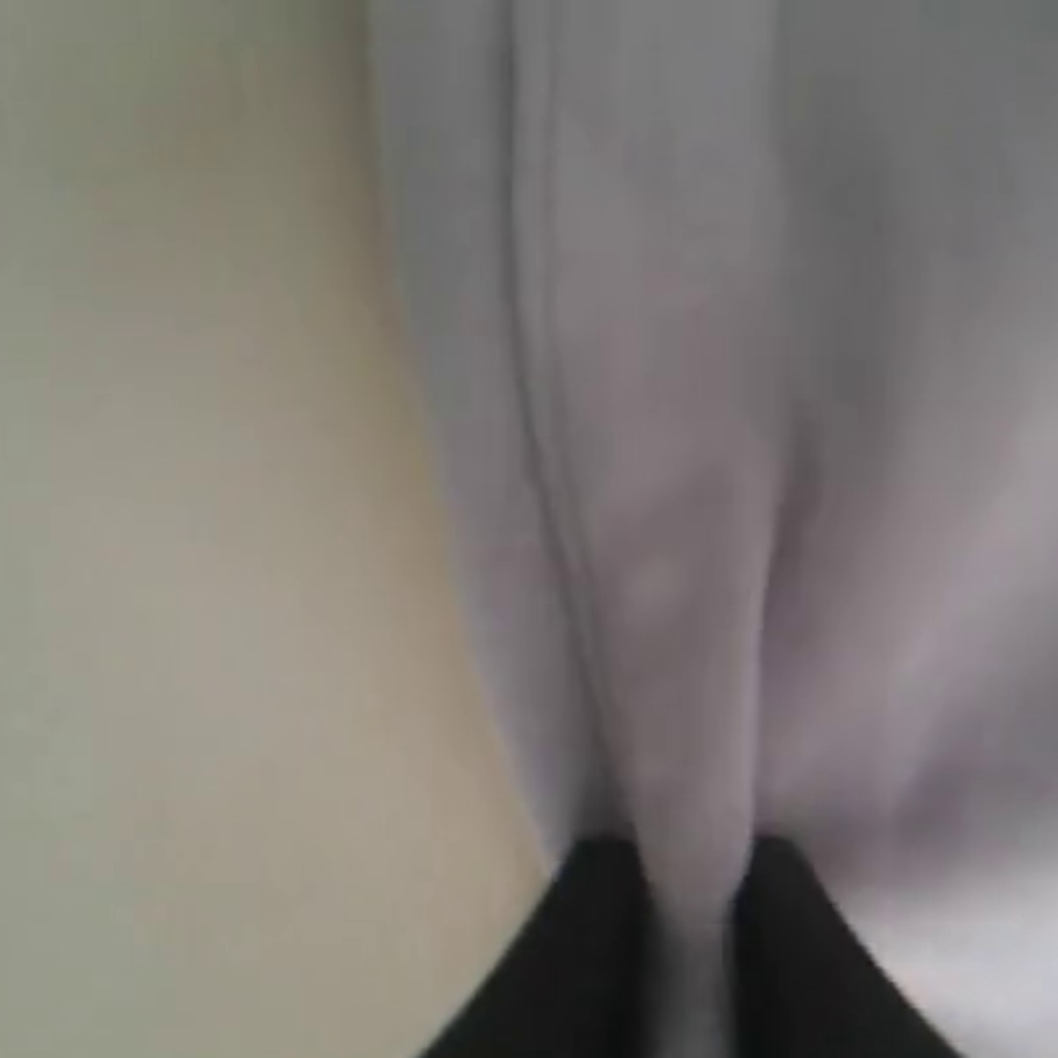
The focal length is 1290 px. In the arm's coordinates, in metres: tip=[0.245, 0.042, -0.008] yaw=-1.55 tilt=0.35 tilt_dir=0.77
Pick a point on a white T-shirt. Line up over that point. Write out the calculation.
White T-shirt: pixel (681, 683)
Spot straight below the gripper: (693, 944)
Error right in the picture: about -0.001 m
Error up in the picture: about 0.025 m
Picture right, in the arm's axes = (cos(yaw), sin(yaw)) = (cos(-1.55), sin(-1.55)) = (0.021, -1.000)
Picture up, in the arm's axes = (-sin(yaw), cos(yaw)) = (1.000, 0.021)
Move = error right * picture right + error up * picture up = -0.001 * (0.021, -1.000) + 0.025 * (1.000, 0.021) = (0.025, 0.002) m
Goal = tip + move = (0.245, 0.042) + (0.025, 0.002) = (0.270, 0.044) m
Distance to move = sqrt(0.025^2 + 0.002^2) = 0.025 m
Lined up to begin with (within 0.02 m)? 0.025 >= 0.02, so no
